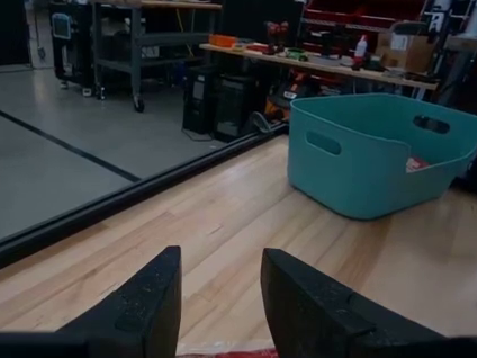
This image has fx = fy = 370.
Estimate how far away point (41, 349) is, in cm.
3.4
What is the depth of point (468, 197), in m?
0.570
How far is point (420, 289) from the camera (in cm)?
37.0
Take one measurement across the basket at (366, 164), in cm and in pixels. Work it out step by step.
Physical size ≈ 24.5 cm
Edges: (290, 152), (471, 160)
Apparent size = sqrt((471 - 290)^2 + (160 - 152)^2) = 181 px
